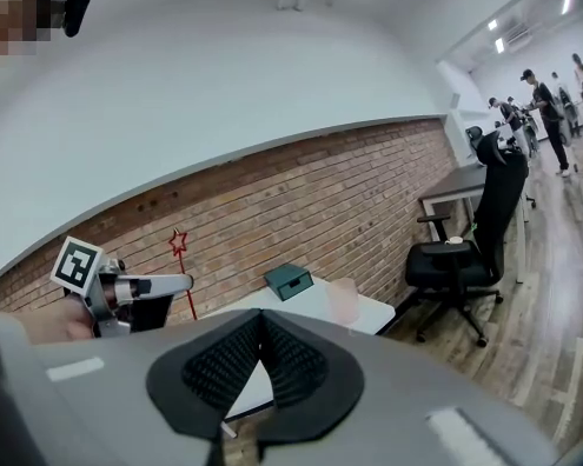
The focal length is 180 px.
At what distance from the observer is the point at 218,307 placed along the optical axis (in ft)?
2.649

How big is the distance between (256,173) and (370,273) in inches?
37.68

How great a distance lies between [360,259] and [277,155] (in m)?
0.816

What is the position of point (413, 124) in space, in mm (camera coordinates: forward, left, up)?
(1482, -1282, 1068)

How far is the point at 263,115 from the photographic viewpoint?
2.577 feet

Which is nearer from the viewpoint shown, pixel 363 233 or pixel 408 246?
pixel 363 233

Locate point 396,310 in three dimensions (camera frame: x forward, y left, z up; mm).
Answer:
(1246, -812, -587)

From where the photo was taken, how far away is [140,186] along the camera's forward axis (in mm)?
584

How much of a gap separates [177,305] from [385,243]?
133.7 cm

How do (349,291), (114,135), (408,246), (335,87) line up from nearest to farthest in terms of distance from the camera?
1. (349,291)
2. (114,135)
3. (335,87)
4. (408,246)

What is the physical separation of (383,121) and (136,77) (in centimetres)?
166.2

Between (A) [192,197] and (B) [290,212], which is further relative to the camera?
(B) [290,212]

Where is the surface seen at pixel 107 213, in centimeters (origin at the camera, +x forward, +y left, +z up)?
(61.1, 91.9, 8.8)

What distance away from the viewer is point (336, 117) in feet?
3.103

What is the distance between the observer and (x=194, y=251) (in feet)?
2.551

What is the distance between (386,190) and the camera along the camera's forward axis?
124.0 centimetres

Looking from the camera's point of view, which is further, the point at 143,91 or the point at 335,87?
the point at 335,87

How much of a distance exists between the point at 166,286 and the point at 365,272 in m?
1.161

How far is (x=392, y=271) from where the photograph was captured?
123.5 cm

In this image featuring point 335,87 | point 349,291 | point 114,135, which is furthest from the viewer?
point 335,87

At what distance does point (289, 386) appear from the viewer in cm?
8.0

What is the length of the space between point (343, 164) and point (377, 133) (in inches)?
19.96

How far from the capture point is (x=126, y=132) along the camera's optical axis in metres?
0.541
